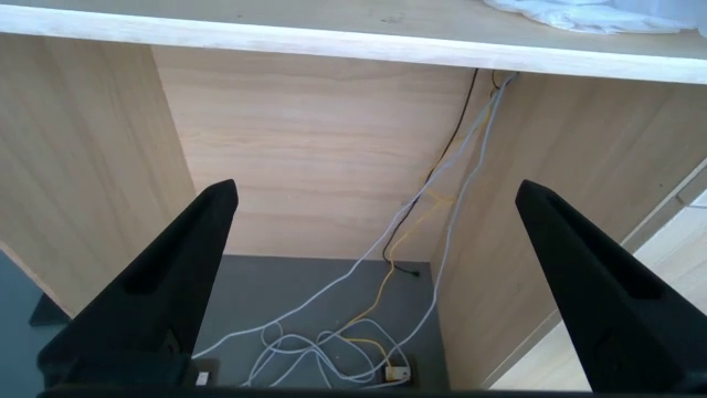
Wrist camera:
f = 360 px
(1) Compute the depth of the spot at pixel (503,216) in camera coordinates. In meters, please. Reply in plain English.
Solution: About 0.740 metres.
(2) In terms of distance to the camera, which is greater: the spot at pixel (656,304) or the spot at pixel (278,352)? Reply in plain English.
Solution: The spot at pixel (278,352) is deeper.
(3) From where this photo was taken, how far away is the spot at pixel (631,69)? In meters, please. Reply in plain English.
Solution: Its depth is about 0.278 metres.
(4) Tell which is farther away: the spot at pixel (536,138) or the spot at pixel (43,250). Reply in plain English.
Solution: the spot at pixel (536,138)
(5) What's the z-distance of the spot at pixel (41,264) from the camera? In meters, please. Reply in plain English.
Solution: I'd say 0.503 metres.
